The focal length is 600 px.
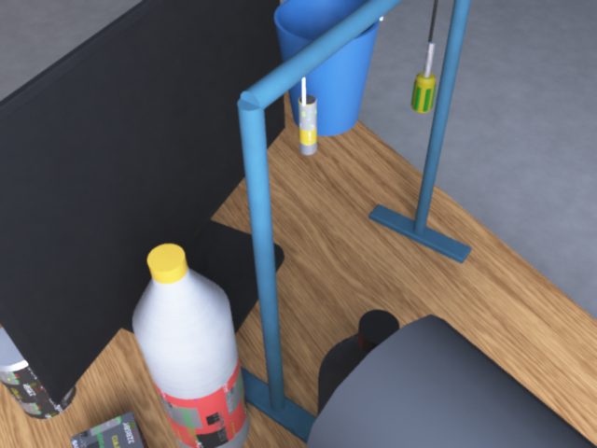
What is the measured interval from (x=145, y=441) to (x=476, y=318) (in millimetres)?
450

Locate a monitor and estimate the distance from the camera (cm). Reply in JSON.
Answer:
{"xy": [127, 175], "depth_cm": 60.3}

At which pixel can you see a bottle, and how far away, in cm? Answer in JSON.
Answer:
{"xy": [191, 353], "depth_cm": 51.2}

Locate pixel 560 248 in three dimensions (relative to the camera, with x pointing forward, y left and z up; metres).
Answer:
(1.686, -0.740, -0.070)

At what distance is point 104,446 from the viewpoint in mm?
617

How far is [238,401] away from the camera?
0.63 metres

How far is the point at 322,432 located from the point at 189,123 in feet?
1.51

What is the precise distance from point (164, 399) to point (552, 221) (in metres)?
1.48

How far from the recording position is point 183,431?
627 millimetres

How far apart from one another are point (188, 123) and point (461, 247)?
0.44m

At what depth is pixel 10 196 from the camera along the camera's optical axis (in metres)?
0.47

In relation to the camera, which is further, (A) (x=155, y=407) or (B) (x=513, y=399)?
(A) (x=155, y=407)

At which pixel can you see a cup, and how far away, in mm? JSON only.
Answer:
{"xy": [338, 72], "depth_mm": 501}

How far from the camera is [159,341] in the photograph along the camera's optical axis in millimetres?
508

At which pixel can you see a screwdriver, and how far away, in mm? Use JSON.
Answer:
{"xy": [424, 85], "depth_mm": 638}

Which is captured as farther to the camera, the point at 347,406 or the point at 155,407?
the point at 155,407

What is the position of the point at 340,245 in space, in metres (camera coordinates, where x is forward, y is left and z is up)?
(0.902, -0.063, -0.033)

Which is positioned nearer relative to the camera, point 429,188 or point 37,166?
point 37,166

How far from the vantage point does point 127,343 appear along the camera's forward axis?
79.0 centimetres

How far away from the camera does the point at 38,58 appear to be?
243.4 cm

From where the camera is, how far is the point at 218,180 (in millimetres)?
787
